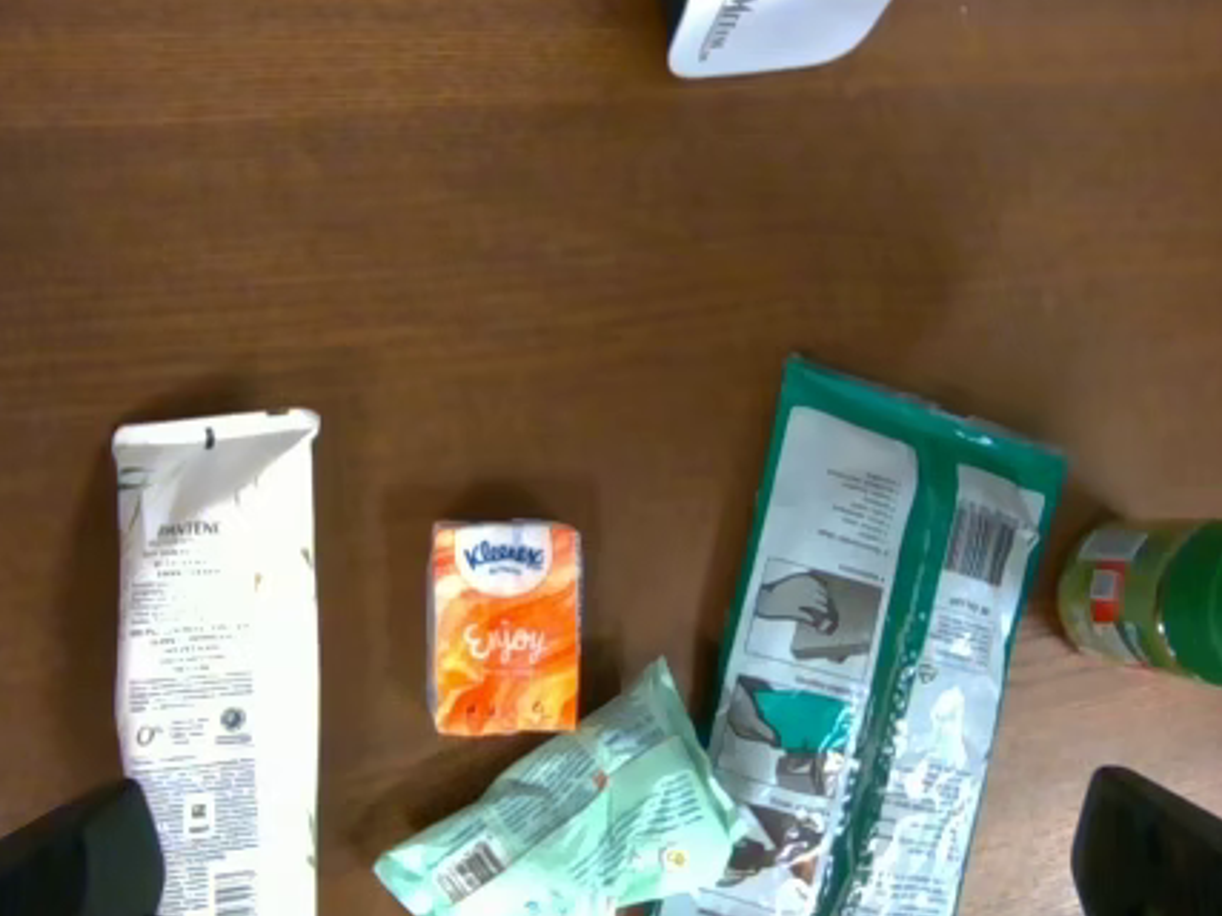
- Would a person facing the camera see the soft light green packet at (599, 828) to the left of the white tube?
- Yes.
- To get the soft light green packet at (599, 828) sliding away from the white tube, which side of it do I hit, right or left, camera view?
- Left.
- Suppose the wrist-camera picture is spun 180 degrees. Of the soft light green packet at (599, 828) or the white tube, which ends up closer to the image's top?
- The soft light green packet.
